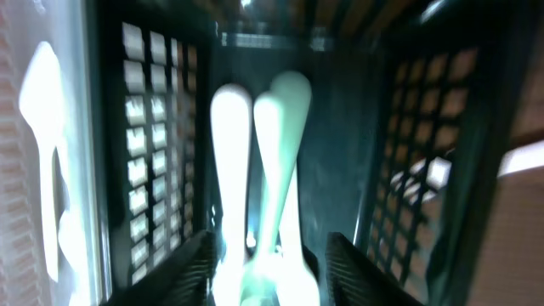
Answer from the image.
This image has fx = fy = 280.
If this image were projected onto a see-through screen, is the basket at (x=161, y=127) on the right or left for viewers behind the screen?
right

A card covers exactly one half of the image, left or right. Which half must it be if the part of the basket at (x=161, y=127) is showing?
right

